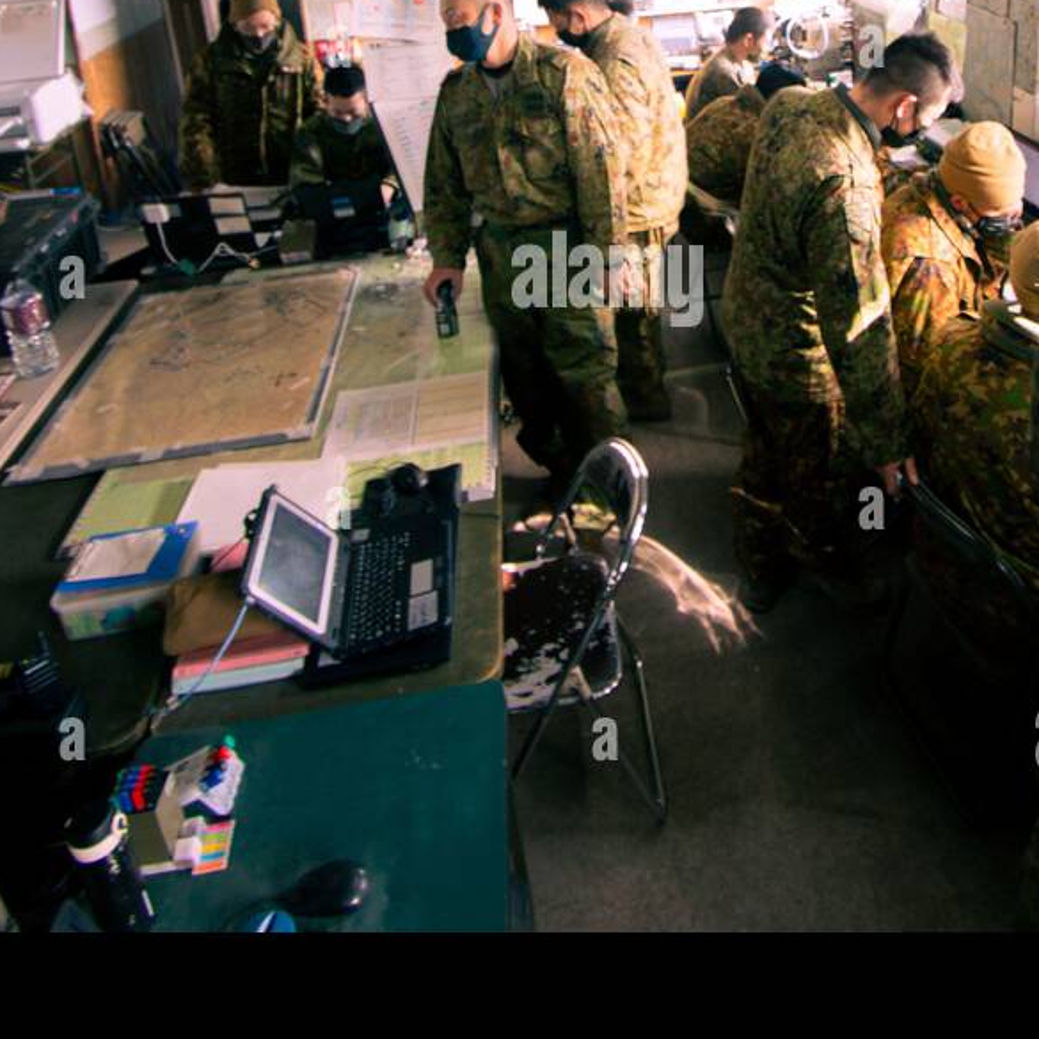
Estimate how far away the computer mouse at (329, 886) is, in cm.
146.6
